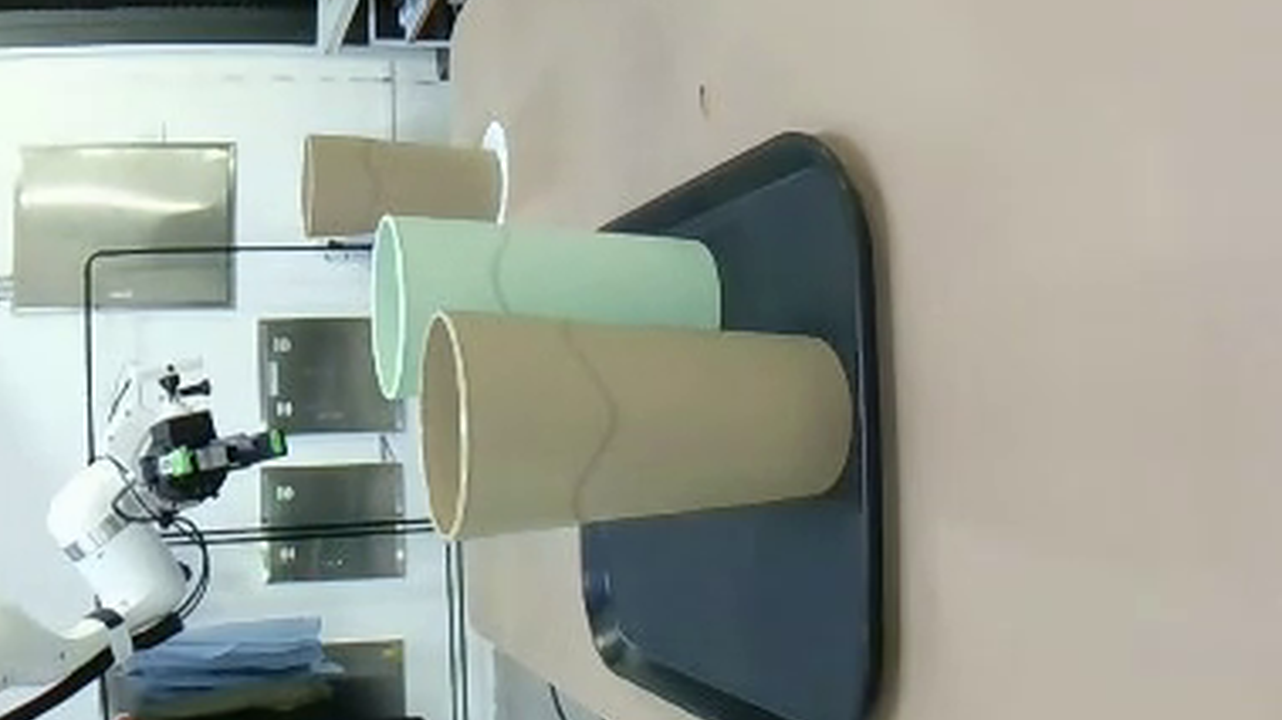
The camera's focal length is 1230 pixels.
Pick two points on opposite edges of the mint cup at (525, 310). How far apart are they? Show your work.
True size ≈ 17.0 cm
Edge pixels: (373, 310), (718, 310)
Size in pixels = 718 − 373 = 345 px
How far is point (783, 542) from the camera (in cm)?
52.5
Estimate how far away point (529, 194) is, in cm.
89.5
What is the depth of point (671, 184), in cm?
63.8
